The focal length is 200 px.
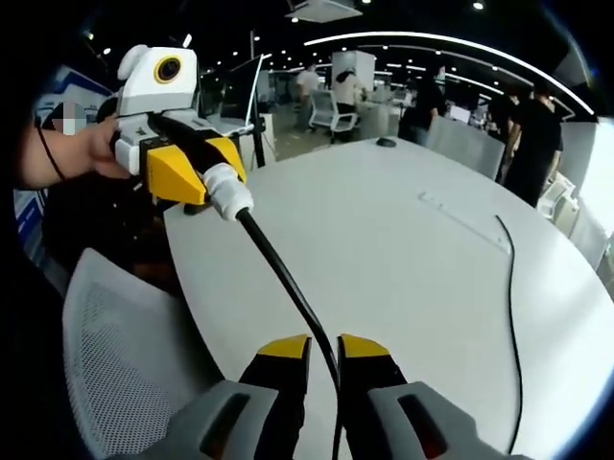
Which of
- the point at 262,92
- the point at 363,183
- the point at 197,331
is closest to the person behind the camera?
the point at 197,331

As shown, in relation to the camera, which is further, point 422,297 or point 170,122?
point 422,297

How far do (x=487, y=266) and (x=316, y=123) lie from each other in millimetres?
2635

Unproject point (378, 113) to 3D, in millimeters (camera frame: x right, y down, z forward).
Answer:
(1119, -2233, 3016)

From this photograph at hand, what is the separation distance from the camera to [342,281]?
304mm

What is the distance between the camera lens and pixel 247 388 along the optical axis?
5.0 centimetres

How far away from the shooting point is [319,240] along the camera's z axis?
37.2 cm

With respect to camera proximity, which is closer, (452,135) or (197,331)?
(197,331)

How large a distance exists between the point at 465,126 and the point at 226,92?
116.9 cm

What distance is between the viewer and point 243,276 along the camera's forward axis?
1.009ft

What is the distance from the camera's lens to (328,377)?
7.74 inches

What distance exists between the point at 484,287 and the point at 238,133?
71.7cm

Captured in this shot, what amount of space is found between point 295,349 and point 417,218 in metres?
0.43

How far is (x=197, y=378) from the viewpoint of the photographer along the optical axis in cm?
18.6

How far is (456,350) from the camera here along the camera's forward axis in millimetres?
203

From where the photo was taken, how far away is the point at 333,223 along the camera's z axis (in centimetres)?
40.8

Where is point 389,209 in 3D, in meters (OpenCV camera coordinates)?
(0.172, -0.068, 0.452)

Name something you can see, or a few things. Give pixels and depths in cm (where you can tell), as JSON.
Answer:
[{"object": "cable", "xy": [289, 284]}, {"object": "gland", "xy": [228, 192], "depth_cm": 9.0}]
